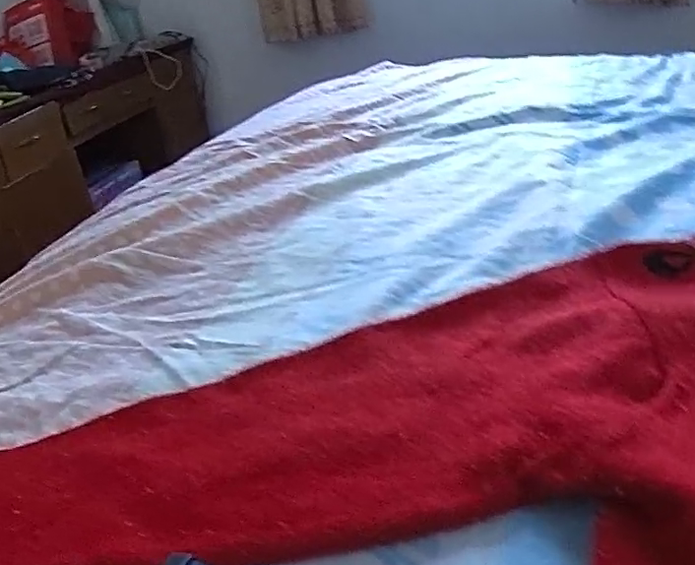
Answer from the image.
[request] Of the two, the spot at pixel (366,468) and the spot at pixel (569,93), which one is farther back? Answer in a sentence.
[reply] Checking the spot at pixel (366,468) against the spot at pixel (569,93), the farther from the camera turns out to be the spot at pixel (569,93).
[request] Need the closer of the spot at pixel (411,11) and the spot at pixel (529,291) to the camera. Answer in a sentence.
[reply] Looking at the spot at pixel (411,11) and the spot at pixel (529,291), the camera sits closer to the spot at pixel (529,291).
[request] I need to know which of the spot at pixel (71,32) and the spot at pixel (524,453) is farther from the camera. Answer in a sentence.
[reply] Depth comparison of the spot at pixel (71,32) and the spot at pixel (524,453): the farther is the spot at pixel (71,32).
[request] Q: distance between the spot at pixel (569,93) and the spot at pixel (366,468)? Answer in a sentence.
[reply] Measured in 3D, the distance from the spot at pixel (569,93) to the spot at pixel (366,468) is 76.0 centimeters.
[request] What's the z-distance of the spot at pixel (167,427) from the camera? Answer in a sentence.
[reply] In this image, the depth of the spot at pixel (167,427) is roughly 28.5 centimeters.
